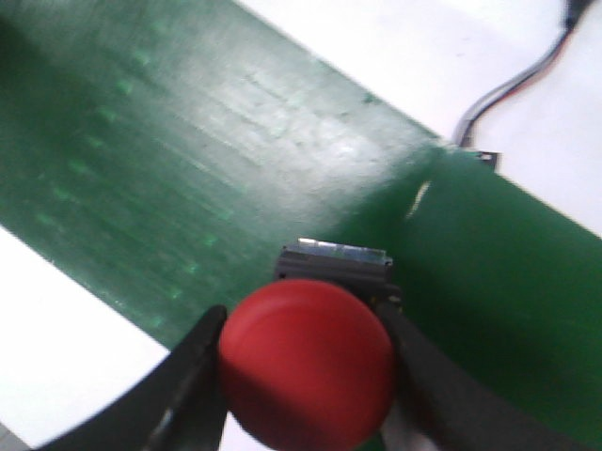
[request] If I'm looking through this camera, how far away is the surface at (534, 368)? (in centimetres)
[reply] around 19.4cm
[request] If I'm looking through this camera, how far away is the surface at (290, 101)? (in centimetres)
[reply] around 20.3cm
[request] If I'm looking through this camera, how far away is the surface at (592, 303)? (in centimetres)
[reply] around 18.9cm
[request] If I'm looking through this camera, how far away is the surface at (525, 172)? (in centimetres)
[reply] around 25.3cm
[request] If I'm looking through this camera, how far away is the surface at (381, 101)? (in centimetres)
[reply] around 19.7cm
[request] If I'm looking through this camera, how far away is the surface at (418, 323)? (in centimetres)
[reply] around 20.1cm
